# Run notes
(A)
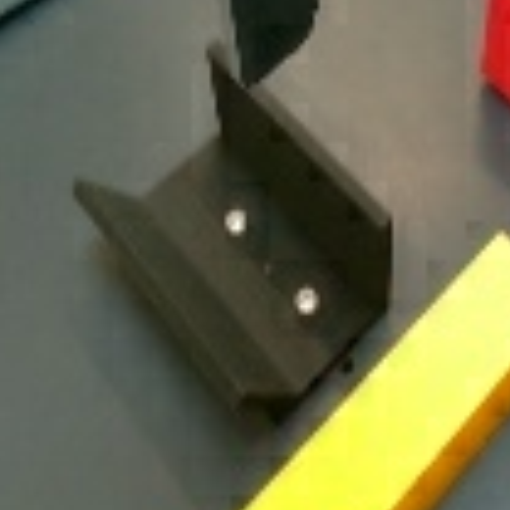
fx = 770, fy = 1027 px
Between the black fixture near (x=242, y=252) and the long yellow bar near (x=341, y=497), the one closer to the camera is the long yellow bar.
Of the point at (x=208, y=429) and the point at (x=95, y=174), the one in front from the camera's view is the point at (x=208, y=429).
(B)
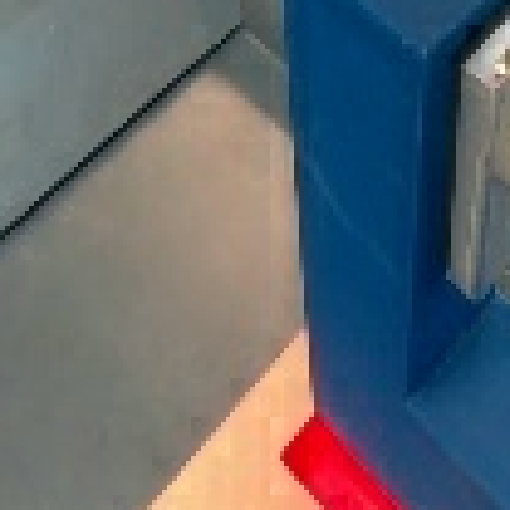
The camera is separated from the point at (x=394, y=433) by 6.2in.
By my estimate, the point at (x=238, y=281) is 20.3in from the camera.
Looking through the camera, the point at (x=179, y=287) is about 20.4in away.
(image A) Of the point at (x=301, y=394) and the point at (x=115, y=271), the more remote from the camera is the point at (x=115, y=271).
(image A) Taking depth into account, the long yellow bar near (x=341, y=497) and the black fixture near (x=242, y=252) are 4.9in apart.
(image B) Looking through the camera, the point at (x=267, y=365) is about 19.1in away.
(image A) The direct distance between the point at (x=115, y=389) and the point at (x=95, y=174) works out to 4.0in.
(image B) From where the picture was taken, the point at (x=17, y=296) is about 20.9in away.
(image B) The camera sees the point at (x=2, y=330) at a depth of 20.4in.
